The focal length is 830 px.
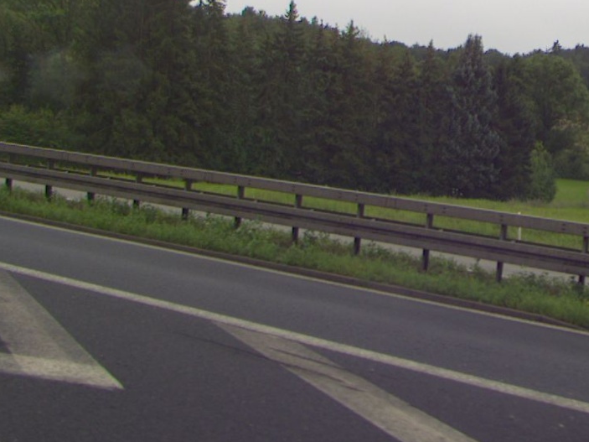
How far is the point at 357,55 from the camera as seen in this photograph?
77.9 meters

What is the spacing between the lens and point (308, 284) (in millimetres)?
11572

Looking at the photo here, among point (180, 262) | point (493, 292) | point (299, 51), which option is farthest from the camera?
point (299, 51)

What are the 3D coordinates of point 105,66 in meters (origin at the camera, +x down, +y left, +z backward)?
(-12.58, 15.51, -73.68)

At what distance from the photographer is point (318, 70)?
7564 cm

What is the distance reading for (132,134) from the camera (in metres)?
72.1

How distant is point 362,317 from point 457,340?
1.26 meters

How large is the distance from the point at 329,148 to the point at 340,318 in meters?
68.6

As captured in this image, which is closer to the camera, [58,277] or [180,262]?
[58,277]

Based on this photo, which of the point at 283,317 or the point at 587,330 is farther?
the point at 587,330

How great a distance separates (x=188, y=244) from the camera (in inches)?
575

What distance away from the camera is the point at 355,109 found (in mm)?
78083

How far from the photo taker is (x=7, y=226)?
15.0 m

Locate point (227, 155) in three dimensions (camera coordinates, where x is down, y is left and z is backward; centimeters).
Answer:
(-553, 559, -7487)

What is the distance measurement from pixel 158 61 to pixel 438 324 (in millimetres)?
66483

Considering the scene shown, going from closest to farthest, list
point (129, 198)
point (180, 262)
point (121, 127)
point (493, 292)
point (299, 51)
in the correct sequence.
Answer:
point (493, 292), point (180, 262), point (129, 198), point (121, 127), point (299, 51)

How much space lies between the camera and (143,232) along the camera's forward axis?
50.1ft

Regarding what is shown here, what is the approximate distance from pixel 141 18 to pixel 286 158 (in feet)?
55.8

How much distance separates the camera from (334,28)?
256 feet

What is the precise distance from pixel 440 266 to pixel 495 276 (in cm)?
106

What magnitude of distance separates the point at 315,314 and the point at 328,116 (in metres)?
67.5

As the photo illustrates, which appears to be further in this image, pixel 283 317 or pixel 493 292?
pixel 493 292

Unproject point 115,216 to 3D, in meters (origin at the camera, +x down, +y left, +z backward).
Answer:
(-0.09, 3.31, -16.77)
